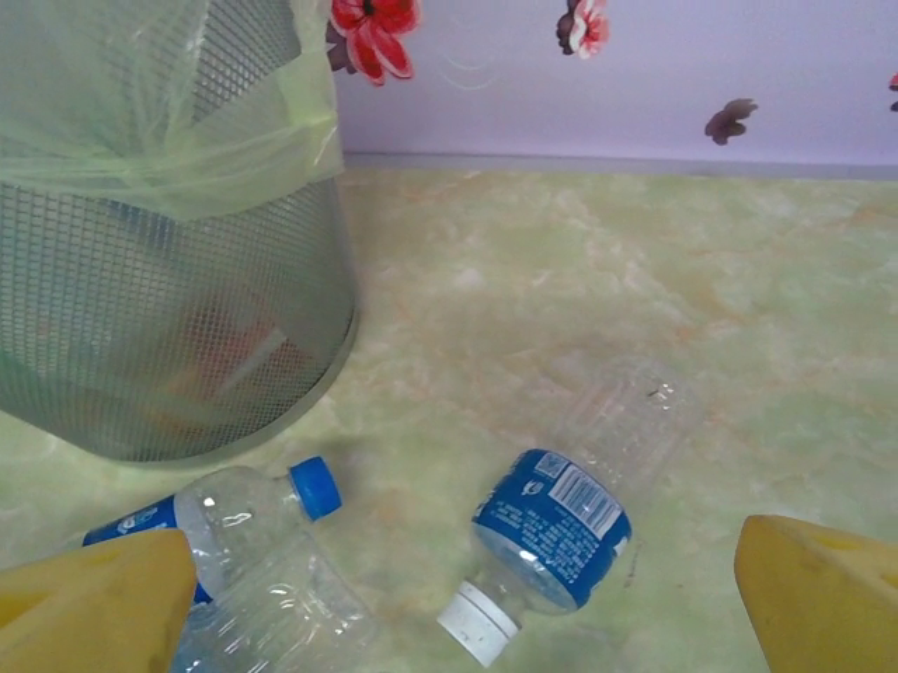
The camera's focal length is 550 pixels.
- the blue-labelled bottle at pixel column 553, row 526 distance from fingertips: 6 in.
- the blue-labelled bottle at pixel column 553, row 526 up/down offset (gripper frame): 4 in down.
